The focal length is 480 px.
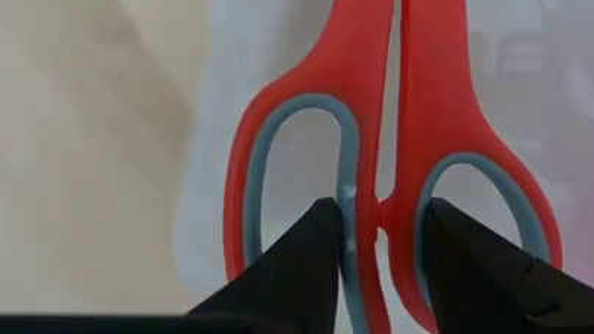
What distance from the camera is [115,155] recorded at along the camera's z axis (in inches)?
6.25

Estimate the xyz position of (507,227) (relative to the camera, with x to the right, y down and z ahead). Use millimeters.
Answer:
(66, 19, 146)

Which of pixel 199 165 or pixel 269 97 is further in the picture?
pixel 199 165

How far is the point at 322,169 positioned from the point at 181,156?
0.047 meters

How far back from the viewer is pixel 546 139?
0.131 metres

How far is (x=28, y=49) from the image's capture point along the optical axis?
148mm

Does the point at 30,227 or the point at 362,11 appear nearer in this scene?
the point at 362,11

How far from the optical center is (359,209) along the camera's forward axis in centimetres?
9.6

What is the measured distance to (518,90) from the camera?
0.128 metres

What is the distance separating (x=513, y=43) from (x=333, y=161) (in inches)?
2.38

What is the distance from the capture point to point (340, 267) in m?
0.096

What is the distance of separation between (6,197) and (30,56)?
0.170 feet

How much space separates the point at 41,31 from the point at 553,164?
0.515 ft

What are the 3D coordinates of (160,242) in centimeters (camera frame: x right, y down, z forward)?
(-4.6, 2.5, 17.0)

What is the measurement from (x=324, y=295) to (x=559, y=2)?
0.100 metres

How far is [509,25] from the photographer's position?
121mm

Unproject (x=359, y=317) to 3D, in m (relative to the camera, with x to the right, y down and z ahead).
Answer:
(0.013, 0.031, 0.099)

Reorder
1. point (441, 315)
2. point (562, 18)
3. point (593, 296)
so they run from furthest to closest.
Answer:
1. point (562, 18)
2. point (441, 315)
3. point (593, 296)

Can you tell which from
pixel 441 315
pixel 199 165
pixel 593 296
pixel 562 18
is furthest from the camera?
pixel 199 165

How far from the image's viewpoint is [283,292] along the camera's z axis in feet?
0.215

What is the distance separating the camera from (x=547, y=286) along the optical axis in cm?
6.4

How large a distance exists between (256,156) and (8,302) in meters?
0.145

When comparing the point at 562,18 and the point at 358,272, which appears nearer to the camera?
the point at 358,272
